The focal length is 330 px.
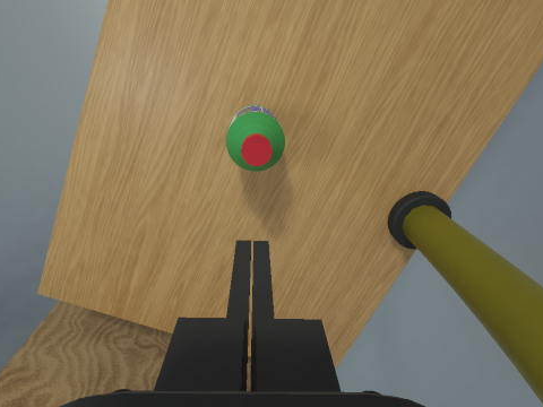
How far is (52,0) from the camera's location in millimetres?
883

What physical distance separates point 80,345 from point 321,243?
49.7 cm

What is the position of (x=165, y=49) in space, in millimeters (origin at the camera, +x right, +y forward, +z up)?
(-130, 403, 191)

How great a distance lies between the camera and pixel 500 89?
449 mm

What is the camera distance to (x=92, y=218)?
0.478 metres

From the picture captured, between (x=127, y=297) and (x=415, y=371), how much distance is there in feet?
4.676

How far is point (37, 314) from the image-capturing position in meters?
1.247

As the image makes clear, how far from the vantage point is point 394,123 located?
1.496 feet

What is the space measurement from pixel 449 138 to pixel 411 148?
0.180 feet

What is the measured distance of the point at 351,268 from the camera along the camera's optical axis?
538 mm

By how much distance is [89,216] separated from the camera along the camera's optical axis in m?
0.477

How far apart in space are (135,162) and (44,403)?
1.343 feet

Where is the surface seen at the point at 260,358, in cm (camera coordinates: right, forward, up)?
(-0.2, 6.7, -3.1)

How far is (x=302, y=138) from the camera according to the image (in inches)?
17.92
